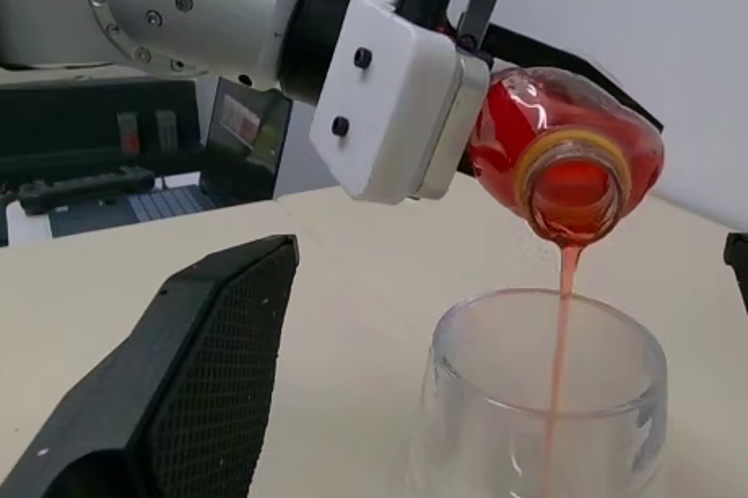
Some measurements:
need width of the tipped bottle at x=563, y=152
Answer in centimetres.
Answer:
approx. 5.1 centimetres
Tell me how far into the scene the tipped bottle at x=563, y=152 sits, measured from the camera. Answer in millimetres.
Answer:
approx. 168 millimetres
